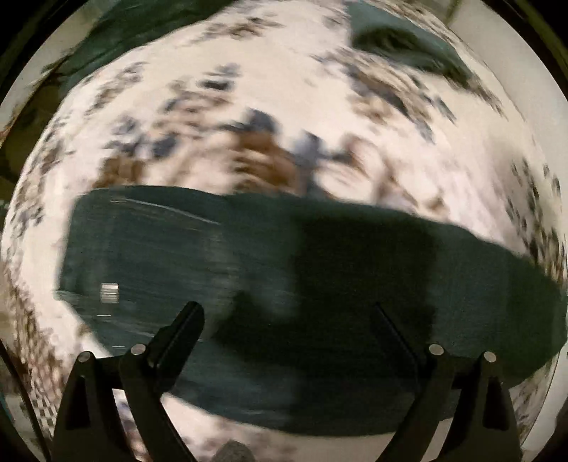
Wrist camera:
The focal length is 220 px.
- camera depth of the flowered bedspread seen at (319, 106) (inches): 8.7
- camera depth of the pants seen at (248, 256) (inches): 6.3
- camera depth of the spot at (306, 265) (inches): 6.2
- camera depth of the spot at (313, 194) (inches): 7.5
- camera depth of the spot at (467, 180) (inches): 7.4
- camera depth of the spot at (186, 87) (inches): 9.5
